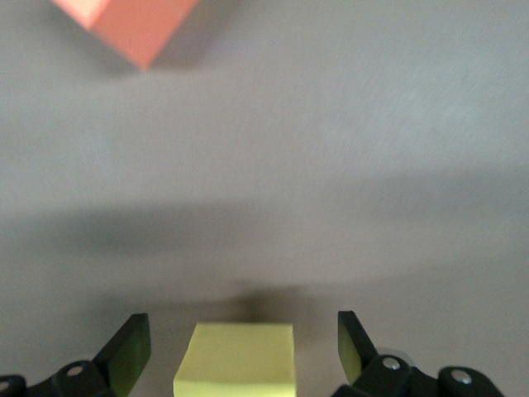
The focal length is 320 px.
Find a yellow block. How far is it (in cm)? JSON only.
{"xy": [236, 361], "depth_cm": 15.8}
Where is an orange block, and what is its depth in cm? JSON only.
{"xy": [127, 24], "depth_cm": 15.3}
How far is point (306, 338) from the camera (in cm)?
21.2
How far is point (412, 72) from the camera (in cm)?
19.6
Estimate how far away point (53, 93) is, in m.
0.203
